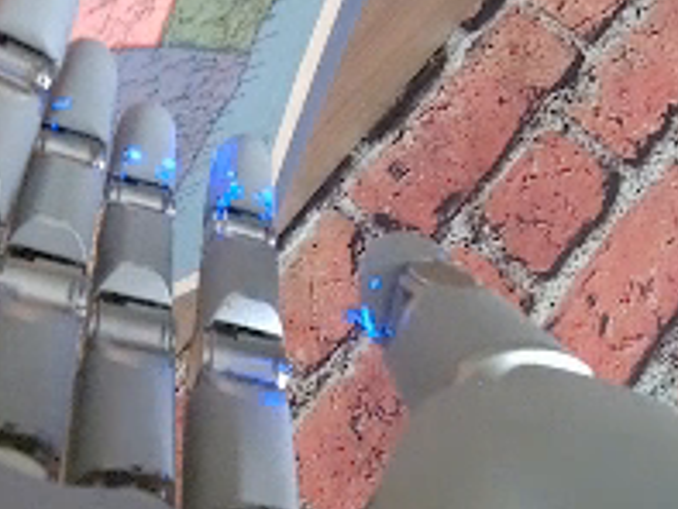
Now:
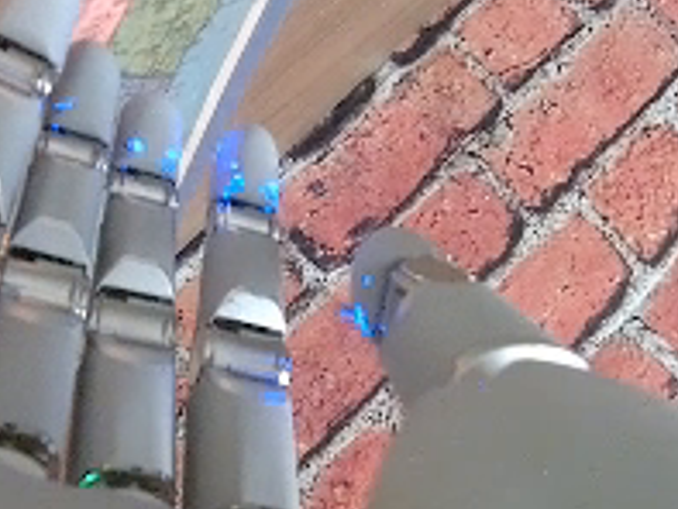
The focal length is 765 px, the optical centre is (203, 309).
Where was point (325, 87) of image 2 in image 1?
[397, 63]
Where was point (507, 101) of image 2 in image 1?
[587, 53]
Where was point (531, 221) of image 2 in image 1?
[627, 175]
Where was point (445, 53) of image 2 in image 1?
[516, 13]
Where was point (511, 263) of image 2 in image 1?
[610, 221]
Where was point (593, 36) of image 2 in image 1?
out of view
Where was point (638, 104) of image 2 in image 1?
out of view
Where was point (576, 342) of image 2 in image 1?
out of view
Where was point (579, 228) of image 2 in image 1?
out of view
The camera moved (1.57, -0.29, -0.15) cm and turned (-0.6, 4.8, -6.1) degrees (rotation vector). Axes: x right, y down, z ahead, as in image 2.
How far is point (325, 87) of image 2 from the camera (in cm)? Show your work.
Match in image 1: (397, 63)
Lens distortion: small, but non-square pixels can throw off triangulation
Depth by eye ~ 46.2 cm
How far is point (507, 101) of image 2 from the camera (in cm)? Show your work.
Match in image 1: (587, 53)
Lens distortion: small, but non-square pixels can throw off triangulation
Depth by eye ~ 52.8 cm
